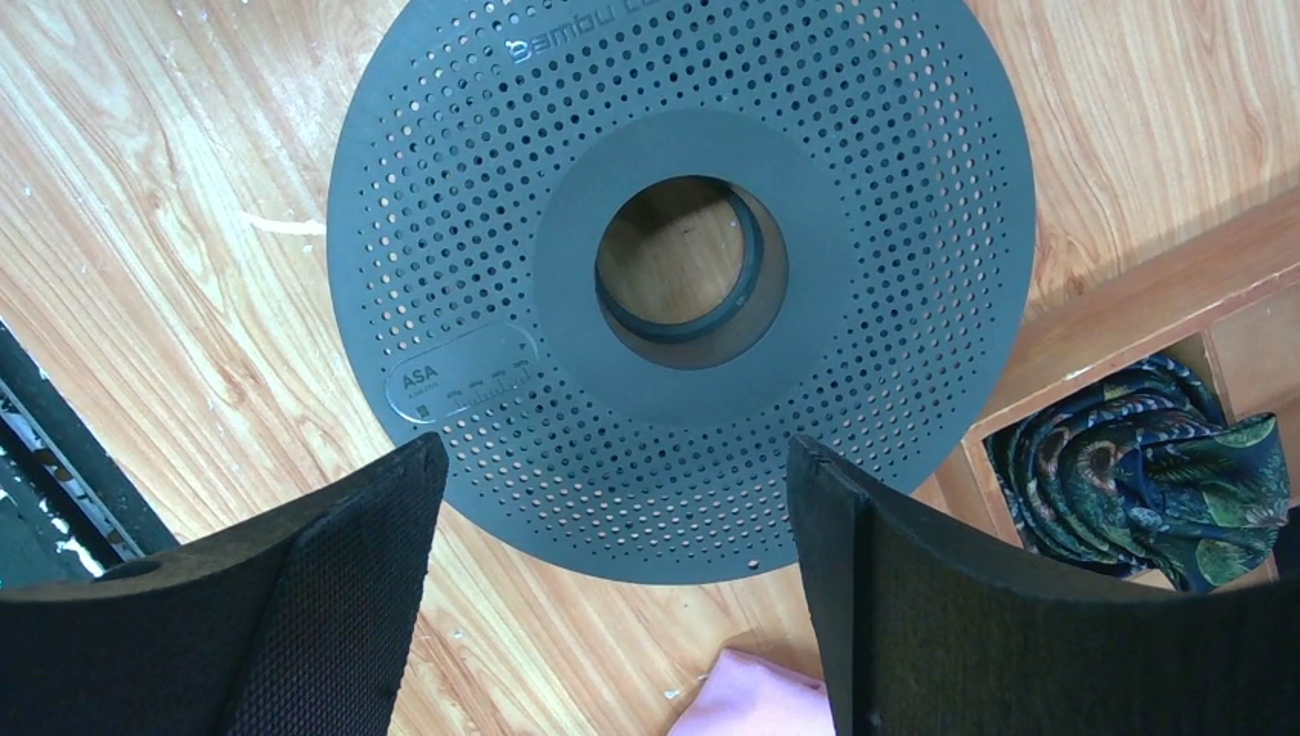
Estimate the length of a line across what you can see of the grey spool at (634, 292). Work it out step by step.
Physical size ~ 19.8 cm
Edges: (331, 292), (1026, 292)
Size in the image = 1026 - 331 = 695 px
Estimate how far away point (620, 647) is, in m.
0.297
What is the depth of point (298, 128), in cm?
22.8
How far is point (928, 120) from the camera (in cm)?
17.7
